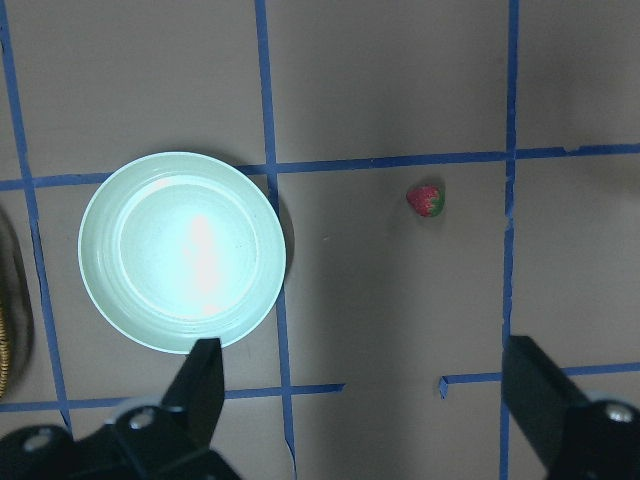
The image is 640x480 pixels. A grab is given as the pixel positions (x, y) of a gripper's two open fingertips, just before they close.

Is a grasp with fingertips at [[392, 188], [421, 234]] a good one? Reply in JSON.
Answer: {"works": false, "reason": "slips"}

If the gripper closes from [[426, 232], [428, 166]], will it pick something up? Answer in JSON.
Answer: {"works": true}

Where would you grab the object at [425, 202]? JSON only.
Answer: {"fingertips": [[414, 223], [437, 176]]}

